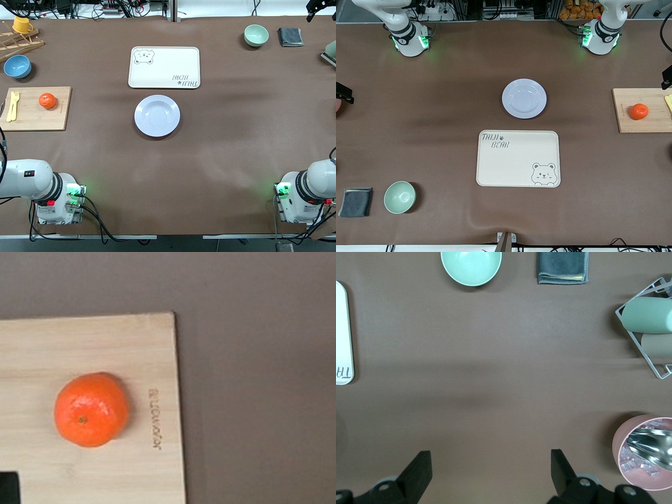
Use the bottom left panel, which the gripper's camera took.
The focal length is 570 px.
* **width of the orange at (92, 410):** 77 millimeters
* **distance from camera to the orange at (92, 410):** 569 millimeters
